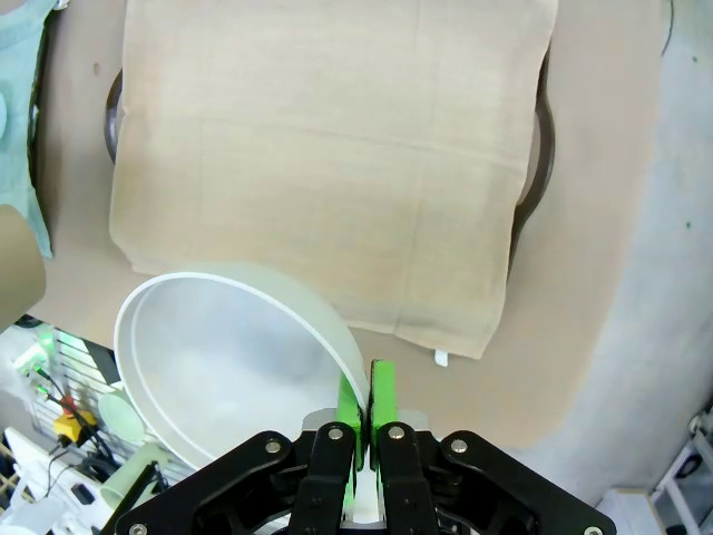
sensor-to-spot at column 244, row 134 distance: 35.0 cm
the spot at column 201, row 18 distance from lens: 31.8 cm
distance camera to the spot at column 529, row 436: 41.1 cm
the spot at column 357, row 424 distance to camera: 11.4 cm
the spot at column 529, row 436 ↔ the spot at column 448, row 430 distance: 9.7 cm
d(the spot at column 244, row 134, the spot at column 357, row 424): 31.2 cm
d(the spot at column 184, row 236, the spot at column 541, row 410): 42.5 cm
